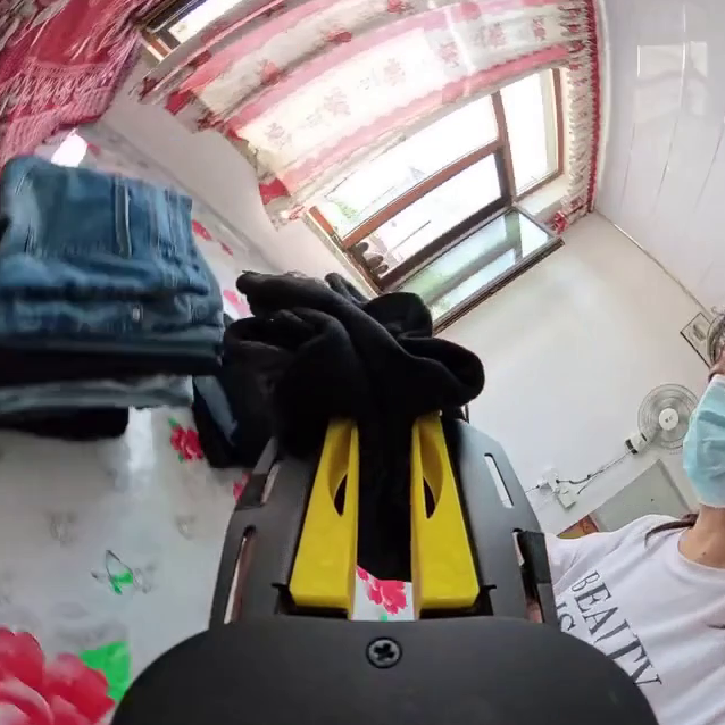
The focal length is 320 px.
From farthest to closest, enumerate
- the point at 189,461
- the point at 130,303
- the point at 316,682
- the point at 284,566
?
the point at 189,461 → the point at 130,303 → the point at 284,566 → the point at 316,682

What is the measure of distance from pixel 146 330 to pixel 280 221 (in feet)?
5.428

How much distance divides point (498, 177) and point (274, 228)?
2043mm

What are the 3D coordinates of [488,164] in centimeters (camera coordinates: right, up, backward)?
(104.5, 177.5, -239.7)

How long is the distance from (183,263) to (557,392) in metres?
2.810

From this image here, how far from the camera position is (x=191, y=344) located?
1.360 feet

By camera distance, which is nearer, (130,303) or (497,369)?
(130,303)

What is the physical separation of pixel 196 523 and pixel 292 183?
72.17 inches

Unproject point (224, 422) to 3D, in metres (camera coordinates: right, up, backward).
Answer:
(-0.286, -0.115, -0.617)

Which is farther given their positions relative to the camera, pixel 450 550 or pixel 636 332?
pixel 636 332

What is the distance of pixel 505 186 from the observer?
8.473ft

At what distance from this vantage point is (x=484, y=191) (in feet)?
8.665

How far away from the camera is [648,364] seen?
2090mm

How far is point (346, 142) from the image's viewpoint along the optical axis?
68.73 inches

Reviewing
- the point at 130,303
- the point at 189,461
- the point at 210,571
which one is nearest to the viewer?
the point at 130,303

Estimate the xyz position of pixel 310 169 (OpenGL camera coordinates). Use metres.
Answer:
(-0.328, 1.173, -1.766)

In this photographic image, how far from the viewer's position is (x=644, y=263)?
232.7cm

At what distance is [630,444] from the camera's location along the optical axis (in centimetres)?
200.3

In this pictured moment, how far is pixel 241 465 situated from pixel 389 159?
234.2cm

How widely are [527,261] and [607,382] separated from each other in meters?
1.315

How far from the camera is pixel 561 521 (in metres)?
2.084

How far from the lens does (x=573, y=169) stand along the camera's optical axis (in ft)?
7.296

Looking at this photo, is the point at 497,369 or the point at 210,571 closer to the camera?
the point at 210,571
